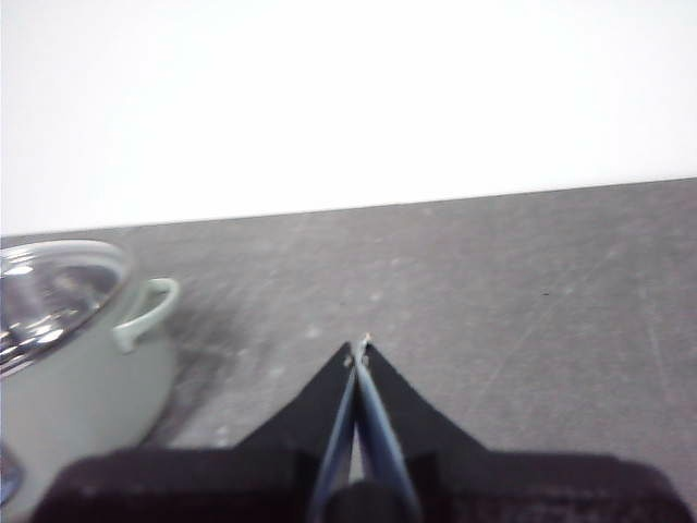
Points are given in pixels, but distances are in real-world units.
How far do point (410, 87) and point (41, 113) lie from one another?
1.952 ft

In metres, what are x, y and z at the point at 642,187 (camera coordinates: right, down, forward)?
(0.411, -0.104, 0.713)

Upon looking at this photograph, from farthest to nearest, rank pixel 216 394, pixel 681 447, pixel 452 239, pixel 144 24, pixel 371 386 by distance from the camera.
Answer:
pixel 144 24 > pixel 452 239 > pixel 216 394 > pixel 681 447 > pixel 371 386

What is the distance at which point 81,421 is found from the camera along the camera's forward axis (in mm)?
348

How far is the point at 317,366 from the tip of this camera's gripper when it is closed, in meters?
0.35

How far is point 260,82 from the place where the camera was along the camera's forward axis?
73.2 centimetres

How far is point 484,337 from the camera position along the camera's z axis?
476 millimetres

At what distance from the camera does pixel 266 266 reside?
676mm

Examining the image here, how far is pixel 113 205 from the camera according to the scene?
874mm

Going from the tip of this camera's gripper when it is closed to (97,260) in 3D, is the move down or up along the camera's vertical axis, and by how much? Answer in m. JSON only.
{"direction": "up", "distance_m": 0.025}

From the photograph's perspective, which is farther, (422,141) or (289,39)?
(422,141)

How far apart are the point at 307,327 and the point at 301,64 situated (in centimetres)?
39.8

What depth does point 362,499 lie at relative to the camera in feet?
0.26

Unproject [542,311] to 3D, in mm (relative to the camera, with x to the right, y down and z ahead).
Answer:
(187, 51, 496)

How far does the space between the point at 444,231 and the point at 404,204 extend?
0.13m

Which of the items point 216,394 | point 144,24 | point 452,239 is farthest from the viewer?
point 144,24

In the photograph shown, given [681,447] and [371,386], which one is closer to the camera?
[371,386]

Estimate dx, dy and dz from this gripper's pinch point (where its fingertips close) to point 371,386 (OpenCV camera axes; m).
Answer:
(0.003, 0.000, -0.032)

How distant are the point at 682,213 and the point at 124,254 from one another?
64.9 centimetres

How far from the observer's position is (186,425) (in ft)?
1.42

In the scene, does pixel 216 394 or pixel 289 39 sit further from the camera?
pixel 289 39

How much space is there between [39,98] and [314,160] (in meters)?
0.45

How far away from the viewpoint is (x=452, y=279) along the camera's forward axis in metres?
0.57

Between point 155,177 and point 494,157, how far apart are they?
0.56 m

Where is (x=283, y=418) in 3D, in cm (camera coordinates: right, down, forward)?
(-1.3, 2.9, 8.8)

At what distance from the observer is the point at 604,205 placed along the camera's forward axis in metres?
0.68

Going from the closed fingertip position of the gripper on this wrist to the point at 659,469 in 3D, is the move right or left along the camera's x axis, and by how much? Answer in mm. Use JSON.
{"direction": "right", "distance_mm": 202}
